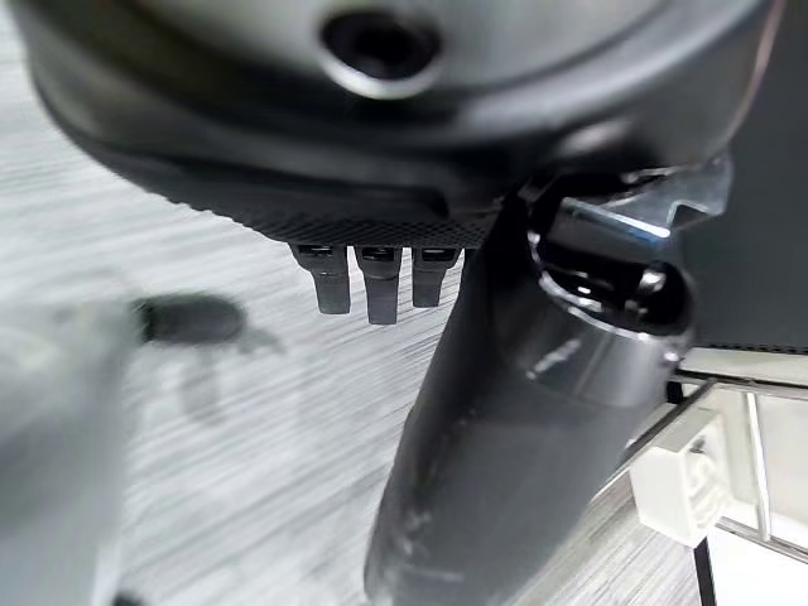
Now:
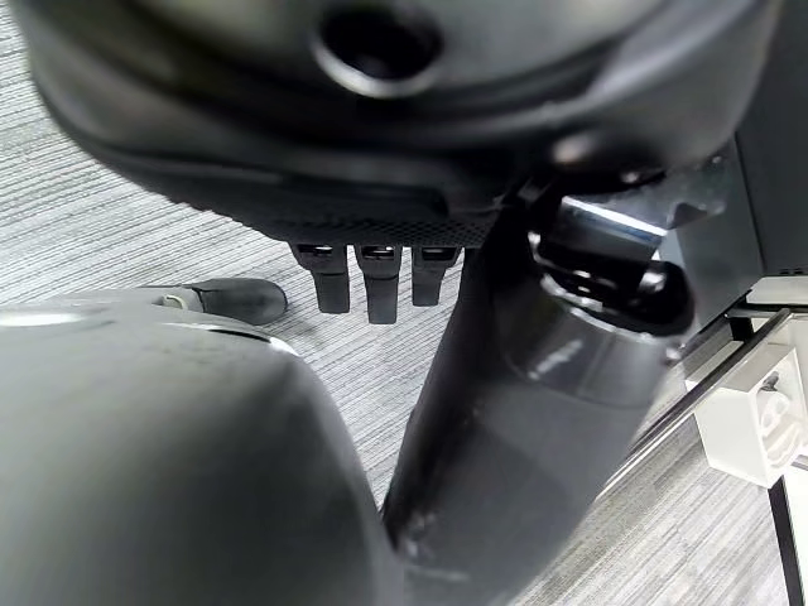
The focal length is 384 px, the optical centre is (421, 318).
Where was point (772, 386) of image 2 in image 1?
[698, 449]
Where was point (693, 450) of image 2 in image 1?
[626, 506]
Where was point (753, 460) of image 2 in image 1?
[680, 518]
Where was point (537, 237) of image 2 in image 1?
on the gripper
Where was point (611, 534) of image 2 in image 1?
[546, 589]
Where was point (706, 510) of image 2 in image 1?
[636, 567]
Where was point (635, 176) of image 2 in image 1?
on the gripper
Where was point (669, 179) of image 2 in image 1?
on the gripper
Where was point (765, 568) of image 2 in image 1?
out of view
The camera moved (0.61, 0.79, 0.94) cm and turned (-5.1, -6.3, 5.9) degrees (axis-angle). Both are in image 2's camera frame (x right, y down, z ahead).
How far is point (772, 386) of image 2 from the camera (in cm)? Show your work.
In image 1: (698, 449)
Lens distortion: small
Without the rotation = (698, 449) rotated by (5.1, 6.3, -5.9) degrees = (772, 389)
Parallax in y = 389 - 386 = 3 px, too small to triangulate
Estimated depth ≈ 87.8 cm
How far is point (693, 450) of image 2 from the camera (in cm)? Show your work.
In image 1: (626, 506)
Lens distortion: small
Without the rotation = (626, 506) rotated by (5.1, 6.3, -5.9) degrees = (692, 452)
Parallax in y = 452 - 450 = 2 px, too small to triangulate
Estimated depth ≈ 97.8 cm
